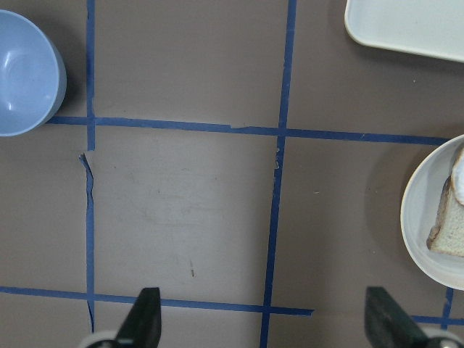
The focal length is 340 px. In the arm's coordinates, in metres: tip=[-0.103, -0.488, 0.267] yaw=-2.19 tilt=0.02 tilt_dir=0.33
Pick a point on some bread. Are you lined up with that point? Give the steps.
Bread: at (445, 239)
Going straight down, the gripper lands at: (249, 198)
Offset right in the picture ≈ 0.241 m
Offset up in the picture ≈ -0.053 m
Picture right, in the arm's axes = (cos(yaw), sin(yaw)) = (cos(-2.19), sin(-2.19)) = (-0.580, -0.814)
Picture up, in the arm's axes = (-sin(yaw), cos(yaw)) = (0.814, -0.580)
Move = offset right × picture right + offset up × picture up = 0.241 × (-0.580, -0.814) + (-0.053) × (0.814, -0.580) = (-0.183, -0.165) m
New position = tip + move = (-0.103, -0.488) + (-0.183, -0.165) = (-0.286, -0.653) m
Distance to move = √((-0.183)² + (-0.165)²) = 0.246 m
Lined up (within 0.02 m)? 0.246 ≥ 0.02, so no
